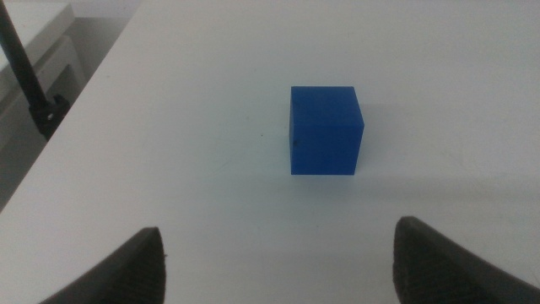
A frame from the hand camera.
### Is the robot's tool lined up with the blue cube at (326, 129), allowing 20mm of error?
No

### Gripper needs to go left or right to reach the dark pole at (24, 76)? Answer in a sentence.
With respect to the fingers, the dark pole at (24, 76) is located on the left.

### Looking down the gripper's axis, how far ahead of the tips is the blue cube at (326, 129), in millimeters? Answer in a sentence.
Depth-wise, along the approach, the blue cube at (326, 129) lies in front of the fingers by 145mm.

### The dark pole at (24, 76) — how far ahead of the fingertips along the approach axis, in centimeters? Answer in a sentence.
The fingertips would draw level with the dark pole at (24, 76) after a forward move of 33.1cm.

